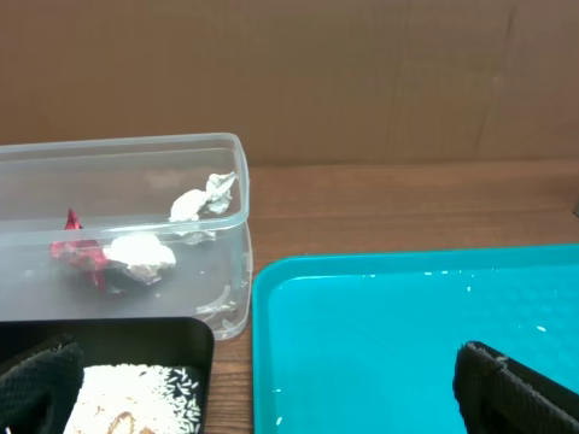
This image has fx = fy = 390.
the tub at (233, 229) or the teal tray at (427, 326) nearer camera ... the tub
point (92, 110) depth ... 0.551 m
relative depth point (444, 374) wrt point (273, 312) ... -0.051 m
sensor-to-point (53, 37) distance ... 0.498 m
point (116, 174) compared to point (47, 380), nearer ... point (47, 380)
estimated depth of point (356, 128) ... 0.593 m
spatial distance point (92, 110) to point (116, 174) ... 0.194 m
